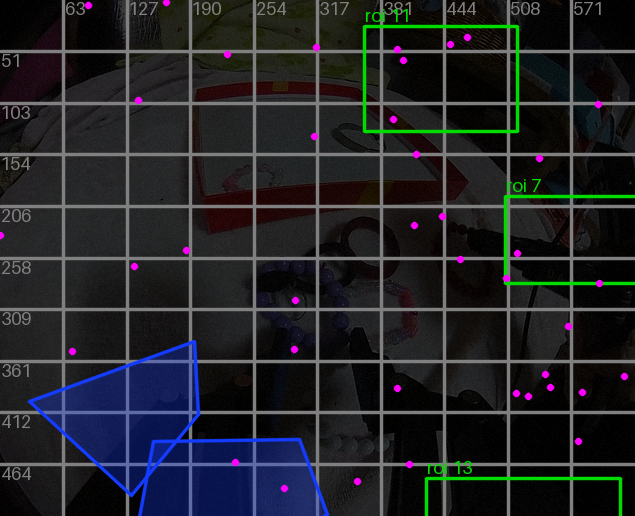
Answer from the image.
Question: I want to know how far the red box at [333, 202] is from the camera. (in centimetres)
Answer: 17.4 centimeters

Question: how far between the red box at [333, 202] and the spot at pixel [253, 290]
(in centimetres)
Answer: 8.7 centimeters

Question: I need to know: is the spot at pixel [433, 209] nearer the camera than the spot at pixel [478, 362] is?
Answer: no

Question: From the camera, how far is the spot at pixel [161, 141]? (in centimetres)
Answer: 20.6 centimeters

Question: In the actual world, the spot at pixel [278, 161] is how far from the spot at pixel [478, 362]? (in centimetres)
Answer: 23.6 centimeters

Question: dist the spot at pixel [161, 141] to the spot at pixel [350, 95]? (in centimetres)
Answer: 31.3 centimeters

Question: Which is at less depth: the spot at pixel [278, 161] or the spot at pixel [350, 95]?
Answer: the spot at pixel [278, 161]

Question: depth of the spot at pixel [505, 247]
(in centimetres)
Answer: 14.5 centimeters

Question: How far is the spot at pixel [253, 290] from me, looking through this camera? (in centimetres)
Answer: 13.9 centimeters

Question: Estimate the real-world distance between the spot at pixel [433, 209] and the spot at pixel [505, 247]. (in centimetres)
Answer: 9.1 centimeters

